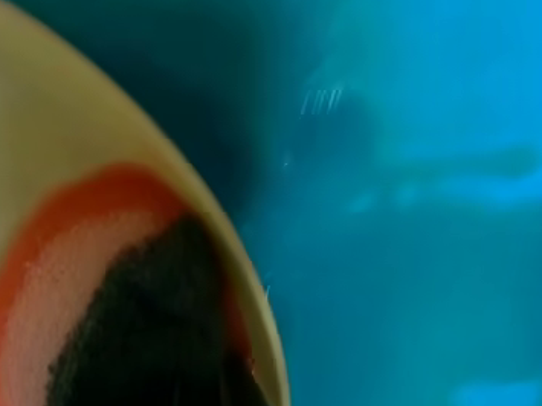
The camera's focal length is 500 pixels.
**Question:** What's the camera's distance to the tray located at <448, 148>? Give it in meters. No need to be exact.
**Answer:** 0.10

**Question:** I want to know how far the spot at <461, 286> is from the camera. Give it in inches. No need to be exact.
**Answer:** 4

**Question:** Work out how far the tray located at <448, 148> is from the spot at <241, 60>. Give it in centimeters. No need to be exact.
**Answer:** 4

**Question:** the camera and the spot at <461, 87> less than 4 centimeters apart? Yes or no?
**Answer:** No

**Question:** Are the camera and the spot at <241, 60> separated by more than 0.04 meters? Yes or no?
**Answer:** Yes

